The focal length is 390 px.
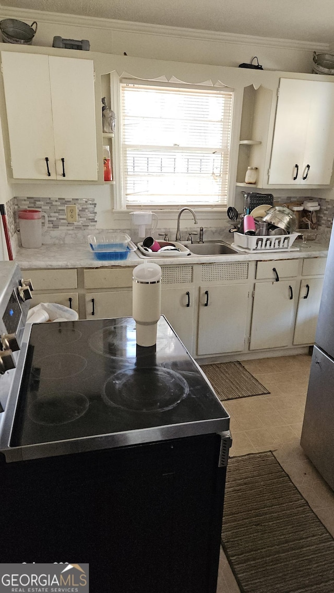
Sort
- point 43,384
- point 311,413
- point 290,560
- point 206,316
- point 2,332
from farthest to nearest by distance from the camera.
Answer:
point 206,316
point 311,413
point 290,560
point 43,384
point 2,332

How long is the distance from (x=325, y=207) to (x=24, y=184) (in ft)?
8.73

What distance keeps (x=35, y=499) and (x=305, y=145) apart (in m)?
3.27

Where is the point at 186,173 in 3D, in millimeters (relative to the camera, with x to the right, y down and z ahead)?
(171, -1073, 3402)

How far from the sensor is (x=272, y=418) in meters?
2.60

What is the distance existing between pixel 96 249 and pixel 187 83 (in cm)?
149

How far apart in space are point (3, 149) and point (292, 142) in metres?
2.26

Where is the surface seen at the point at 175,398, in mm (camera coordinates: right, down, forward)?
(25, 294, 1125)

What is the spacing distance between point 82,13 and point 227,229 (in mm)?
2002

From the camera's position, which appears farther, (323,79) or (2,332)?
(323,79)

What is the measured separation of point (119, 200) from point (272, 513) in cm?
249

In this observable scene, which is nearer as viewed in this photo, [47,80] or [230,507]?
[230,507]

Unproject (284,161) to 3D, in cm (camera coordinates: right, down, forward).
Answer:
(98, -113, 326)

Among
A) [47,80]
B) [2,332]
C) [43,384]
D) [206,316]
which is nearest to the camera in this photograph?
[2,332]

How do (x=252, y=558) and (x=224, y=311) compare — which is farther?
(x=224, y=311)

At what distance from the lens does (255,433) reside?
244 cm

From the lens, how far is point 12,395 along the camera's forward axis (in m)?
1.06

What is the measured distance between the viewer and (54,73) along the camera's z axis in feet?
8.53

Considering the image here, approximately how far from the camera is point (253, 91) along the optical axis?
332 cm

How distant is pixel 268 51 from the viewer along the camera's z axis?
3295mm

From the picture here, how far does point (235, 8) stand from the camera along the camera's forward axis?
2627 mm

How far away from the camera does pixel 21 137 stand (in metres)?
2.67

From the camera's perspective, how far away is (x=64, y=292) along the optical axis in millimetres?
2744
